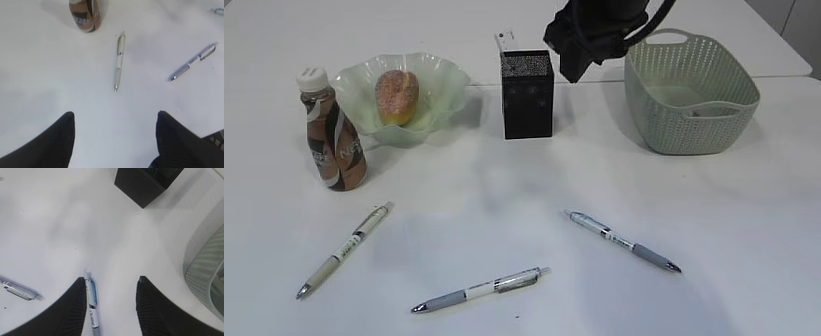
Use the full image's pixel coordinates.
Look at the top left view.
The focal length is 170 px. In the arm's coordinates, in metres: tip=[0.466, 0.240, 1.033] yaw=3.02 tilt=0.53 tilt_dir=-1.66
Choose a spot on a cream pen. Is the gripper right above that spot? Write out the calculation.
Cream pen: pixel (119, 61)
Going straight down, the gripper lands at: (115, 112)
Error right in the picture ~ 0.008 m
Error up in the picture ~ 0.113 m
Picture right, in the arm's axes = (cos(yaw), sin(yaw)) = (cos(3.02), sin(3.02)) = (-0.993, 0.121)
Picture up, in the arm's axes = (-sin(yaw), cos(yaw)) = (-0.121, -0.993)
Move = error right * picture right + error up * picture up = 0.008 * (-0.993, 0.121) + 0.113 * (-0.121, -0.993) = (-0.022, -0.111) m
New position = tip + move = (0.466, 0.240) + (-0.022, -0.111) = (0.444, 0.129) m
Length of the move = sqrt((-0.022)**2 + (-0.111)**2) = 0.113 m
Lined up (within 0.02 m)? 0.113 >= 0.02, so no
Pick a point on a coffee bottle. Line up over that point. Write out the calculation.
Coffee bottle: pixel (84, 14)
Going straight down, the gripper lands at: (115, 112)
Error right in the picture ~ -0.062 m
Error up in the picture ~ 0.188 m
Picture right, in the arm's axes = (cos(yaw), sin(yaw)) = (cos(3.02), sin(3.02)) = (-0.993, 0.121)
Picture up, in the arm's axes = (-sin(yaw), cos(yaw)) = (-0.121, -0.993)
Move = error right * picture right + error up * picture up = -0.062 * (-0.993, 0.121) + 0.188 * (-0.121, -0.993) = (0.039, -0.194) m
New position = tip + move = (0.466, 0.240) + (0.039, -0.194) = (0.505, 0.046) m
Length of the move = sqrt(0.039**2 + (-0.194)**2) = 0.198 m
Lined up already (within 0.02 m)? 0.198 >= 0.02, so no
